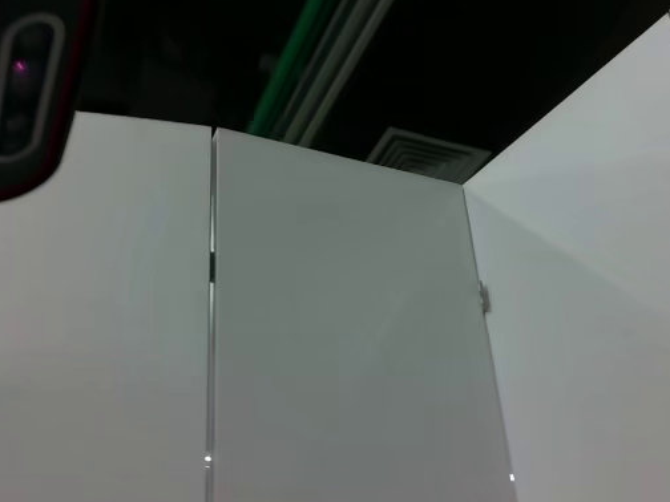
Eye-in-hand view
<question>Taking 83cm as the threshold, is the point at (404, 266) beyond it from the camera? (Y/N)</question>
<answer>Y</answer>
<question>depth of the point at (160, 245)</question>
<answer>The point at (160, 245) lies at roughly 99.7cm from the camera.</answer>
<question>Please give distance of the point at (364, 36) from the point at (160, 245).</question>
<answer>Going straight from the point at (364, 36) to the point at (160, 245) covers 203.2cm.</answer>
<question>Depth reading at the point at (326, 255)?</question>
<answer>From where the picture was taken, the point at (326, 255) is about 107.8cm away.</answer>
